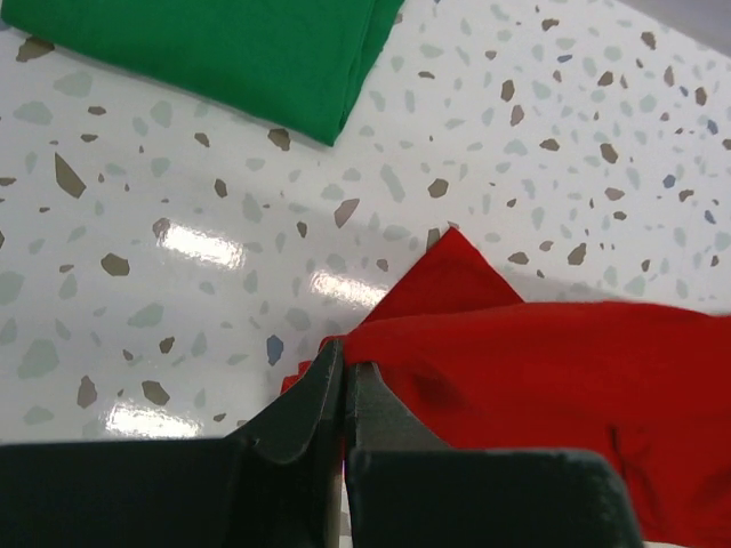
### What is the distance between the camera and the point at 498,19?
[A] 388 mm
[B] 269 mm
[A] 388 mm

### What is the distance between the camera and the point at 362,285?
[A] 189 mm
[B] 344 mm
[B] 344 mm

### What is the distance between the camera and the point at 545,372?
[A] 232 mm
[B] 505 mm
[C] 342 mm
[C] 342 mm

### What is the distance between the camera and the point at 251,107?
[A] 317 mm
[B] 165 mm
[A] 317 mm

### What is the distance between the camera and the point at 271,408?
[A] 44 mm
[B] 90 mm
[B] 90 mm

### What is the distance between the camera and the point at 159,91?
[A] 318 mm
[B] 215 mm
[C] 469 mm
[A] 318 mm

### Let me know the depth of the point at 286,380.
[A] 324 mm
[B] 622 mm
[A] 324 mm

